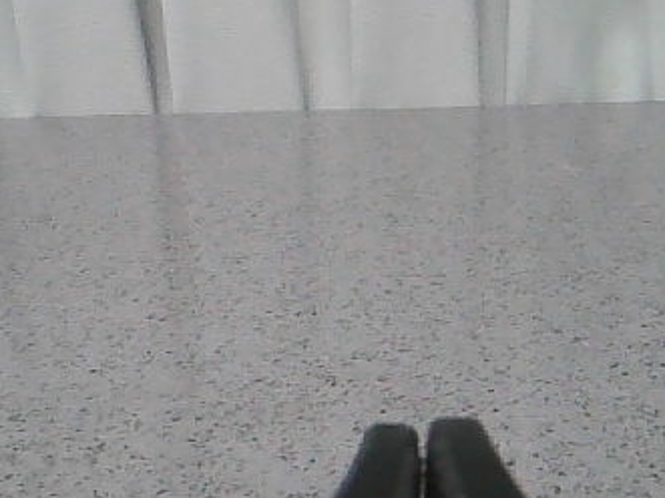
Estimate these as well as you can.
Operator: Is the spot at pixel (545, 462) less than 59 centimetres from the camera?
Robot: yes
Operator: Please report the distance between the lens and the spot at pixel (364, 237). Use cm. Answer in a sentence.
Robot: The spot at pixel (364, 237) appears at a camera distance of 51.6 centimetres.
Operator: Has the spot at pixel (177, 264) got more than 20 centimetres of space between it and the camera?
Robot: yes
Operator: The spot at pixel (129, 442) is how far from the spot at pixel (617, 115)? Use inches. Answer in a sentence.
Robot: The actual distance between the spot at pixel (617, 115) and the spot at pixel (129, 442) is close to 19.1 inches.
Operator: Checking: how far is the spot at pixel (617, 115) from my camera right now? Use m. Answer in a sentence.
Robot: From the lens, the spot at pixel (617, 115) is about 0.710 metres away.
